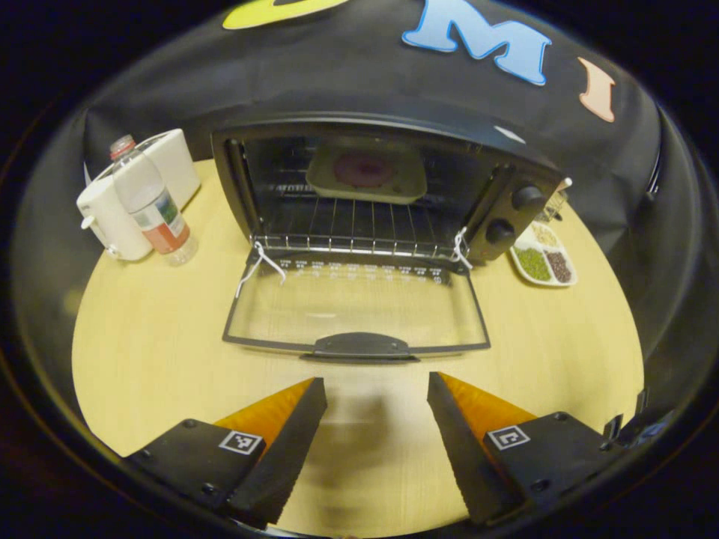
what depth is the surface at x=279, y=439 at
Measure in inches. I'd say 2.9 inches.
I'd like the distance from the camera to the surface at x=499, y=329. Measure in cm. Depth: 26.4 centimetres.
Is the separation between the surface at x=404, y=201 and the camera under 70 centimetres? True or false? True
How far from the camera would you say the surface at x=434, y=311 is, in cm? I'd estimate 27.5 centimetres.
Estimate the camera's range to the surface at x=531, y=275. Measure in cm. 30.3 centimetres or so.
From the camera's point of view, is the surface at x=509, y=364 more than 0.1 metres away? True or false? True
